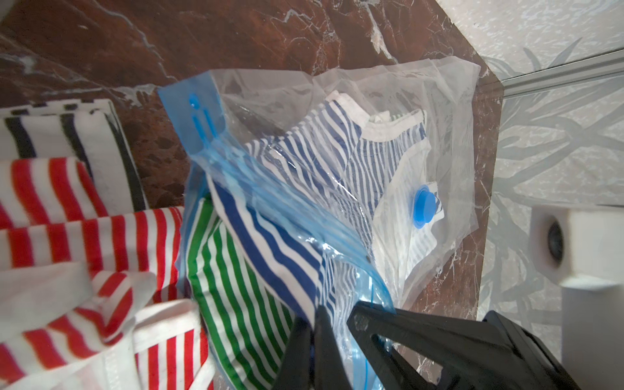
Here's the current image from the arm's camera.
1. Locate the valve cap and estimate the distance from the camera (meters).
[421, 208], 0.283 metres
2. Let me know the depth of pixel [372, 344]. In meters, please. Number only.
0.127
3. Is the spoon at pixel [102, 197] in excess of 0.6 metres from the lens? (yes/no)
Not in the image.
